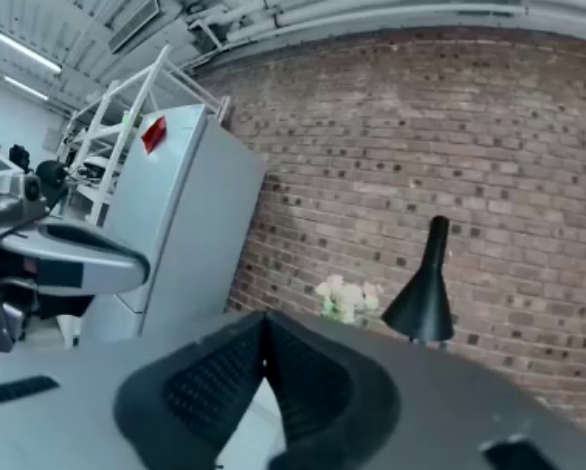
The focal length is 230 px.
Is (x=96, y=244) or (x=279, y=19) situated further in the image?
(x=279, y=19)

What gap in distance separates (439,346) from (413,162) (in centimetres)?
79.6

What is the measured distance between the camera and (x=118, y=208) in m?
0.915

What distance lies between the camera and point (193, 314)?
1.028 metres

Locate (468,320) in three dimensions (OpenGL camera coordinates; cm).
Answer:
(69.2, -36.0, -82.9)

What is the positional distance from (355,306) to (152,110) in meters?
1.583

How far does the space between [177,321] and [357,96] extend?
1.468 metres

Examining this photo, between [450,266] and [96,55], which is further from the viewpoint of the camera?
[96,55]

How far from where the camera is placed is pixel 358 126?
3.735 feet

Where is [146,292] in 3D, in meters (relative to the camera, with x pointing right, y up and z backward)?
(-0.537, -0.234, -0.787)

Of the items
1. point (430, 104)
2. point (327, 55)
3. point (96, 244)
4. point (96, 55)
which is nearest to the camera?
point (96, 244)

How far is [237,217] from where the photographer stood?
114.7cm

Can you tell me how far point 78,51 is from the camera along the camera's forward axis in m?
2.082

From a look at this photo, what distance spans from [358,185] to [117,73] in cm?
427.7

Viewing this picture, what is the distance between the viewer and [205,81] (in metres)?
1.851

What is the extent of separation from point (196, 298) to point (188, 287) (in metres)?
0.087

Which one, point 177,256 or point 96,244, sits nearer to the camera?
point 96,244

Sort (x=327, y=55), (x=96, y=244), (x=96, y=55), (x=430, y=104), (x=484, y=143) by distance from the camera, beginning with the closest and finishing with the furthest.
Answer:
(x=96, y=244) → (x=484, y=143) → (x=430, y=104) → (x=327, y=55) → (x=96, y=55)

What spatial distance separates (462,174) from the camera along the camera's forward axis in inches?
35.57

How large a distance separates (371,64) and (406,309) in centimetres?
138.3

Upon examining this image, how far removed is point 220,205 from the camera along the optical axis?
1017mm

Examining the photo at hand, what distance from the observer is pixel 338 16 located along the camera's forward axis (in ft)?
3.506

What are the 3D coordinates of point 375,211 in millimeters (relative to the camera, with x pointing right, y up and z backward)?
(380, 98, -1053)
